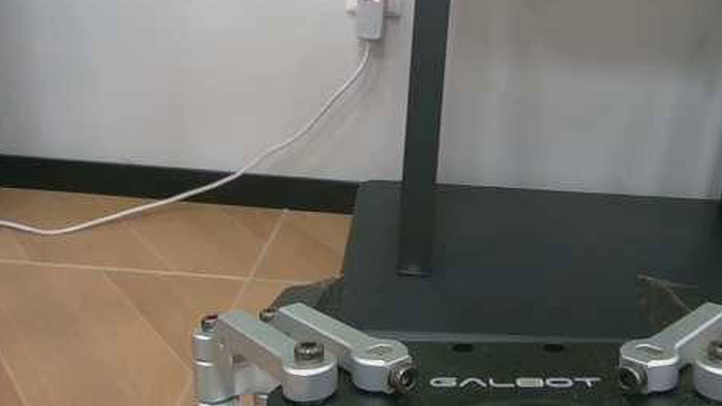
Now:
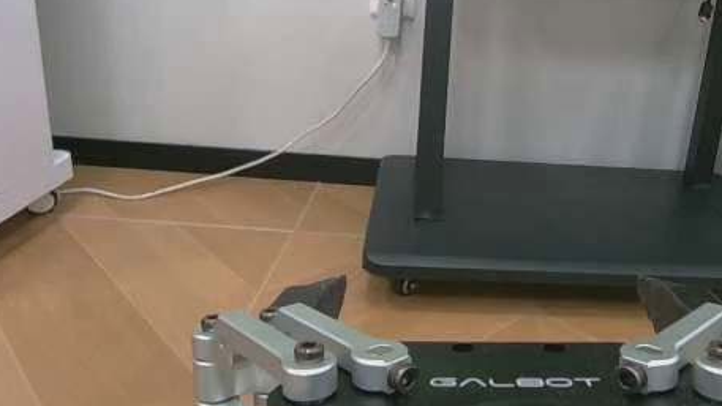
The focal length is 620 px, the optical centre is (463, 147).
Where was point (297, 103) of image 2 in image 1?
[260, 116]
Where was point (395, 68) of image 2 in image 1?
[378, 76]
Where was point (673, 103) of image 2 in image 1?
[706, 121]
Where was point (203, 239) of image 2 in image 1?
[133, 291]
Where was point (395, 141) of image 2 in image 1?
[377, 163]
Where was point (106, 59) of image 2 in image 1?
[25, 60]
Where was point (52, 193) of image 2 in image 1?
out of view
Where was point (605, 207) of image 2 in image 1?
[633, 253]
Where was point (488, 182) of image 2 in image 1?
[489, 217]
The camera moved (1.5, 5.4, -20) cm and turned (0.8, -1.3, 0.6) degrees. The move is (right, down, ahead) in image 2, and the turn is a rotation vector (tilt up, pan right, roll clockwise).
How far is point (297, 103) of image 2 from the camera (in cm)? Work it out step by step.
Match in image 1: (260, 116)
Lens distortion: small
With the camera's turn undone = (260, 116) rotated by (-0.8, 1.3, -0.6) degrees = (275, 127)
Parallax in y = 127 - 103 = 24 px
Pixels from centre = 127 - 147 = -20 px
Depth = (focal length · move down - pixels from centre · move ahead) / parallax = (620 · 5.4 - (-20) · (-20)) / 24 = (3348 - 400) / 24 = 2948 / 24 = 122.8 cm
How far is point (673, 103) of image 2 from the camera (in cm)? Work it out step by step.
Match in image 1: (706, 121)
Lens distortion: small
With the camera's turn undone = (706, 121) rotated by (-0.8, 1.3, -0.6) degrees = (722, 127)
Parallax in x = 722 - 673 = 49 px
Pixels from centre = 722 - 463 = 259 px
Depth = (focal length · move right - pixels from centre · move ahead) / parallax = (620 · 1.5 - 259 · (-20)) / 49 = (930 - (-5180)) / 49 = 6110 / 49 = 124.7 cm
